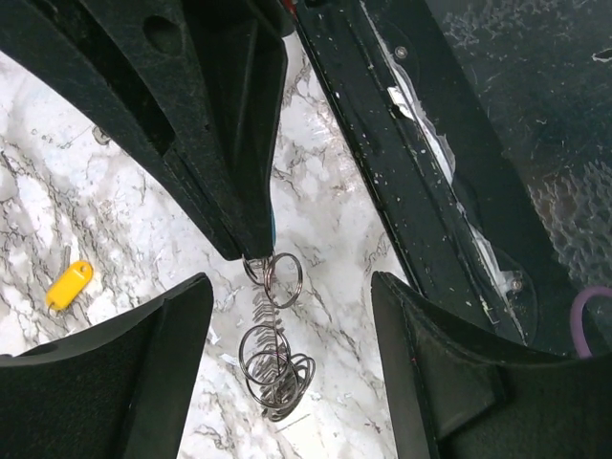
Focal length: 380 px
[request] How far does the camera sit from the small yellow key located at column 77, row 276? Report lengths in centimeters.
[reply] Estimated at 33.1 centimeters.
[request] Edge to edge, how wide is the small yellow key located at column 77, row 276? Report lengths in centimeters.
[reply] About 2.1 centimeters, judging by the image.
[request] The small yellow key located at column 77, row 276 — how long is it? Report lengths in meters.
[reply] Roughly 0.049 meters at its longest.
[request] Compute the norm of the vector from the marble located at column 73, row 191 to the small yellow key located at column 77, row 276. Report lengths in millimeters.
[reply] Roughly 81 millimeters.
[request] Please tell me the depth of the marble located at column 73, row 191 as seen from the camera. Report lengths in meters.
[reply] Around 0.347 meters.
